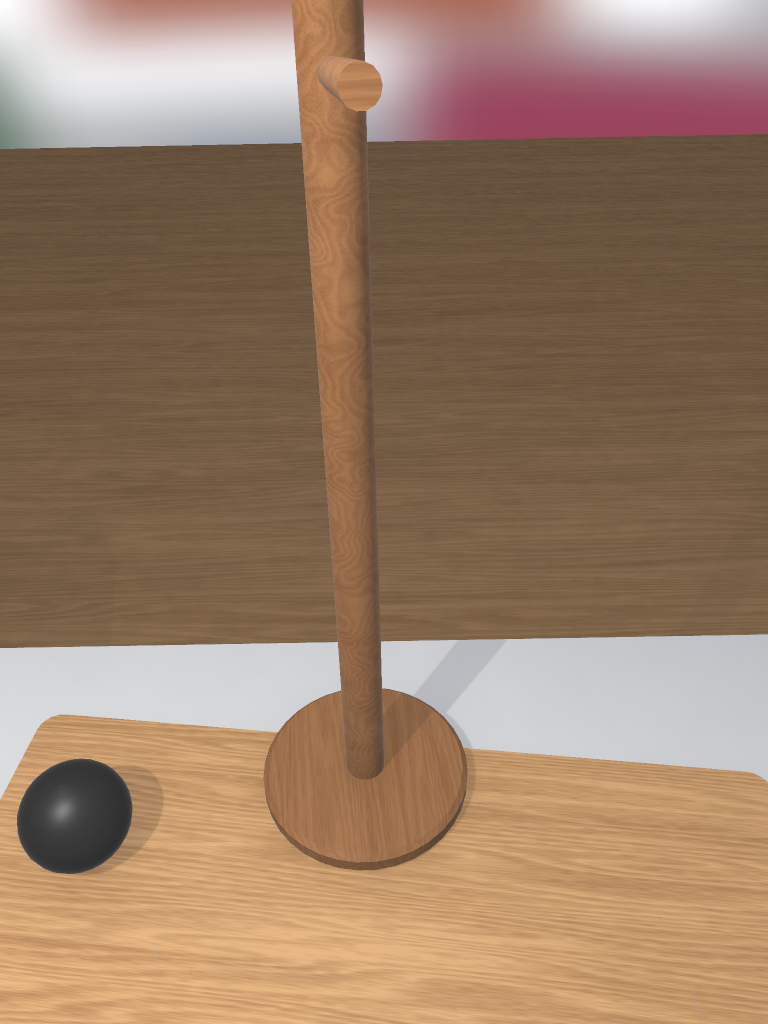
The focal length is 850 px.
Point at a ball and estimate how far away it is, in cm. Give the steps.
Pixel: (74, 816)
Edges: (36, 778), (112, 854)
Apparent span = √((112 - 36)² + (854 - 778)²) = 107 px
Physical span ≈ 5.5 cm
Depth = focal length · physical span / apparent span = 850 · 5.5 / 107 = 43.7 cm
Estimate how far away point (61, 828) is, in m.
0.418
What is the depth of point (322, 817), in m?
0.458
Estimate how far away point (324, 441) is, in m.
0.344
